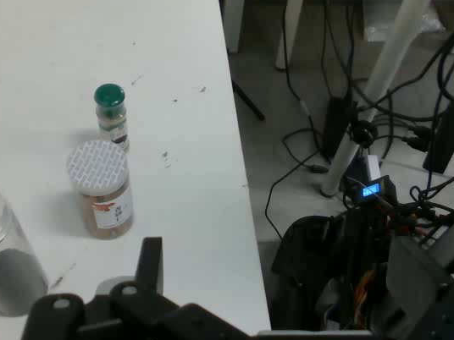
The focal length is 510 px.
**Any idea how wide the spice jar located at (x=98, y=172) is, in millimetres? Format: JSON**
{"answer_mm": 52}

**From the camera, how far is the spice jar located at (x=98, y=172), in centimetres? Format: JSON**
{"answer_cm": 53.3}

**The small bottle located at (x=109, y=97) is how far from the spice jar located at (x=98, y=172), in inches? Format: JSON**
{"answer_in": 4.7}

